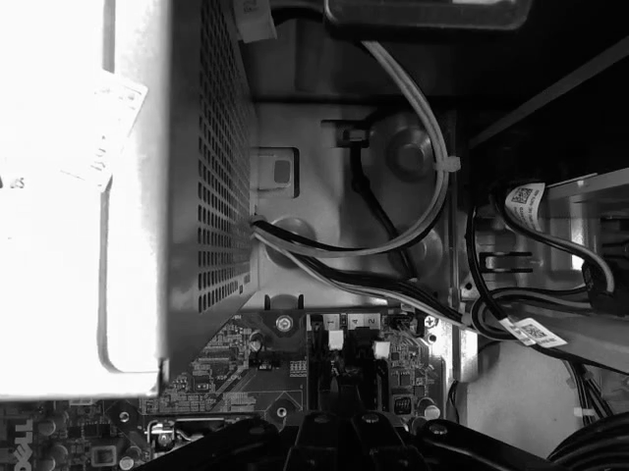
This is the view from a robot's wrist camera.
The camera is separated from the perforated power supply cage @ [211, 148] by 8.4 centimetres.
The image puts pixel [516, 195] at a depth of 14.5 centimetres.
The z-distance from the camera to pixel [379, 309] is 19.7 centimetres.
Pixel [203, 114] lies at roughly 7.4 centimetres from the camera.
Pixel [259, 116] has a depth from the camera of 20.7 centimetres.
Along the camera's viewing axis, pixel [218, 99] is 9.1 centimetres out.
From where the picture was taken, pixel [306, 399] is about 19.1 centimetres away.
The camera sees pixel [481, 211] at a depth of 19.8 centimetres.
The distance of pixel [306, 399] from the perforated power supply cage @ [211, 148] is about 14.6 centimetres.
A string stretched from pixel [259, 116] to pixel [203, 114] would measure 13.9 centimetres.
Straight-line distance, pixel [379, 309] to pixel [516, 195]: 8.5 centimetres.
